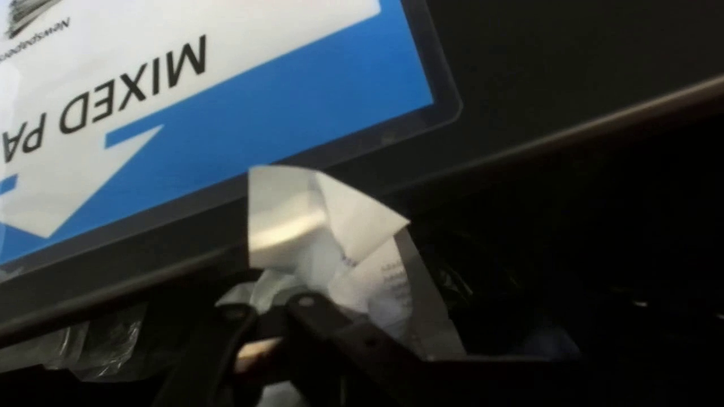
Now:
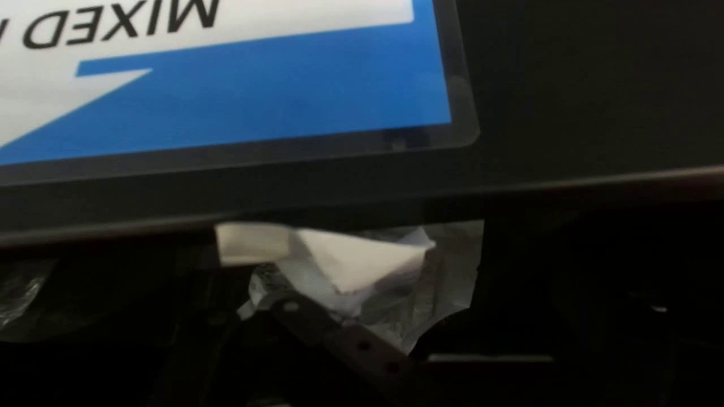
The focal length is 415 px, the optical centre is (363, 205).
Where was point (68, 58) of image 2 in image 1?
[96, 134]
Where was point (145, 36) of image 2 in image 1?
[152, 96]
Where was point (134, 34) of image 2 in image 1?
[143, 97]
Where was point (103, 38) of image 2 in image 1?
[119, 108]
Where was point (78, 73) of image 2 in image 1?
[106, 145]
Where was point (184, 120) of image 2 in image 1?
[197, 163]
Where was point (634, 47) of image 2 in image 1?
out of view
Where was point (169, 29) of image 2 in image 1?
[170, 84]
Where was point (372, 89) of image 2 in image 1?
[354, 90]
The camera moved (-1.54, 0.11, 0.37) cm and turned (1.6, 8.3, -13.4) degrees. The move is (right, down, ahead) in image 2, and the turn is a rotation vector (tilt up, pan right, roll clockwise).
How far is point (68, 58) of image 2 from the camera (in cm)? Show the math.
Match in image 1: (96, 134)
Lens distortion: small
Corrected for the turn = (96, 134) rotated by (-1.6, -8.3, 13.4) degrees = (31, 65)
Disparity in x = 31 − 68 = -37 px
Pixels from centre = 31 − 363 = -332 px
Depth = (focal length × move right − pixels from centre × move ahead) / disparity = (415 × (-1.54) − (-332) × 0.37) / (-37) = (-639.1 − (-122.84)) / (-37) = -516.26 / (-37) = 14.0 cm
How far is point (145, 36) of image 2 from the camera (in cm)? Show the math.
Match in image 1: (152, 96)
Lens distortion: small
Corrected for the turn = (152, 96) rotated by (-1.6, -8.3, 13.4) degrees = (106, 43)
Disparity in x = 106 − 145 = -39 px
Pixels from centre = 106 − 363 = -257 px
Depth = (focal length × move right − pixels from centre × move ahead) / disparity = (415 × (-1.54) − (-257) × 0.37) / (-39) = (-639.1 − (-95.09)) / (-39) = -544.01 / (-39) = 13.9 cm
